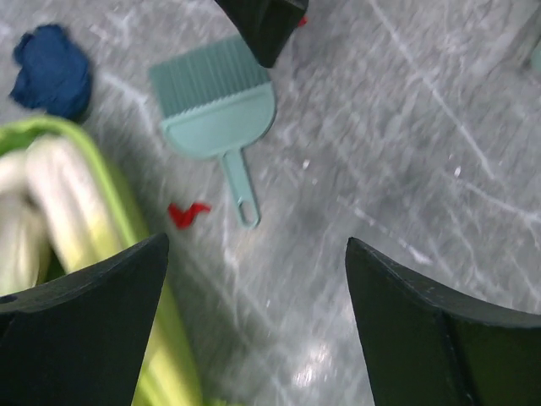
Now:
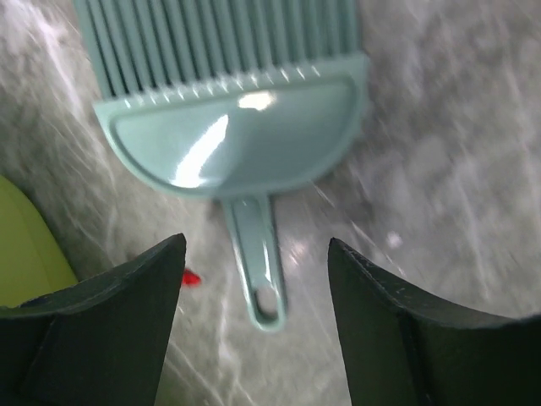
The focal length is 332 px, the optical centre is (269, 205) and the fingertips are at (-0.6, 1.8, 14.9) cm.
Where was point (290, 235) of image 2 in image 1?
[255, 171]
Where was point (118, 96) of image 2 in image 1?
[170, 117]
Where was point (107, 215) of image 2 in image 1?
[161, 181]
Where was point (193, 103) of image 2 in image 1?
[202, 115]
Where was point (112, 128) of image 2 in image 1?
[167, 131]
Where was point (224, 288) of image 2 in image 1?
[224, 212]
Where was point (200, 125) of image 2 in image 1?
[207, 123]
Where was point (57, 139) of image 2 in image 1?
[139, 146]
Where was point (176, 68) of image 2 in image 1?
[194, 101]
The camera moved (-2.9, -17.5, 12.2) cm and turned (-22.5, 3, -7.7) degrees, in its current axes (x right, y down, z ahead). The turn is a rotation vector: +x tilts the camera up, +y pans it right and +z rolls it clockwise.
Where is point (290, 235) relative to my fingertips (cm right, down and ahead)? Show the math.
In image 1: (255, 171)
Lens distortion: small
Corrected for the turn = (255, 171) rotated by (22.5, -3, 7.7) degrees = (249, 23)
Disparity in y = 23 - 235 = -212 px
Pixels from centre = 23 - 205 = -182 px
Depth = (focal length * move down - pixels from centre * move ahead) / disparity = (332 * (-17.5) - (-182) * 12.2) / (-212) = (-5810 - (-2220.4)) / (-212) = -3589.6 / (-212) = 16.9 cm
Right of the camera = (x - centre x) * depth / focal length = (290 - 269) * 16.9 / 332 = 1.1 cm
Down from the camera = (y - centre y) * depth / focal length = (235 - 205) * 16.9 / 332 = 1.5 cm
Offset = (right, down, depth) - fingertips = (1.1, 1.5, 16.9) - (-0.6, 1.8, 14.9) = (1.7, -0.3, 2.0) cm
Would closing now pinch that exact spot? maybe
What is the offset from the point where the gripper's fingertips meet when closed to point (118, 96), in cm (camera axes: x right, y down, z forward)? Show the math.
In image 1: (170, 117)
Lens distortion: small
Corrected for the turn = (170, 117) rotated by (22.5, -3, 7.7) degrees = (152, -70)
Disparity in y = -70 - 96 = -166 px
Pixels from centre = -70 - 205 = -275 px
Depth = (focal length * move down - pixels from centre * move ahead) / disparity = (332 * (-17.5) - (-275) * 12.2) / (-166) = (-5810 - (-3355)) / (-166) = -2455 / (-166) = 14.8 cm
Right of the camera = (x - centre x) * depth / focal length = (118 - 269) * 14.8 / 332 = -6.7 cm
Down from the camera = (y - centre y) * depth / focal length = (96 - 205) * 14.8 / 332 = -4.9 cm
Offset = (right, down, depth) - fingertips = (-6.7, -4.9, 14.8) - (-0.6, 1.8, 14.9) = (-6.1, -6.7, -0.1) cm
Would closing now pinch that exact spot? no
